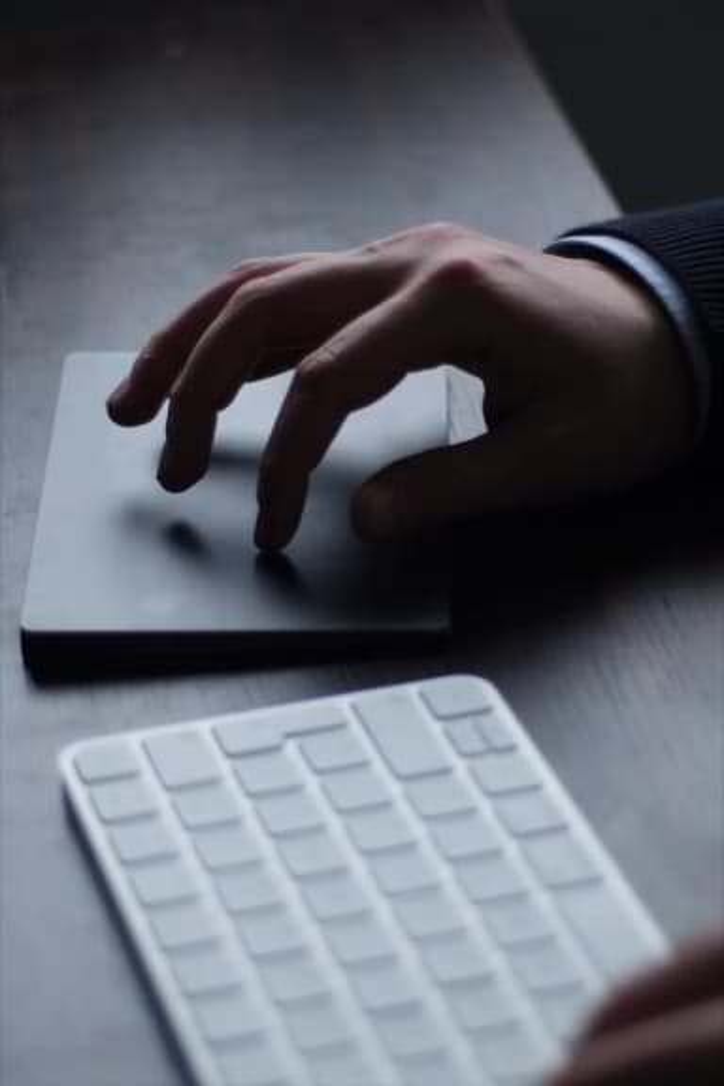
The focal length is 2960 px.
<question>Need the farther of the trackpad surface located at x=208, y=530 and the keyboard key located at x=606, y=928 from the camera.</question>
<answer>That would be the trackpad surface.</answer>
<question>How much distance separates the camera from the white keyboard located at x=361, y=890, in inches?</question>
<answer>Depth: 28.3 in.</answer>
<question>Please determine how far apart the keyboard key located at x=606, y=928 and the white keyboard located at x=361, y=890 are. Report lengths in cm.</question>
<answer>That's roughly 6.0 cm.</answer>
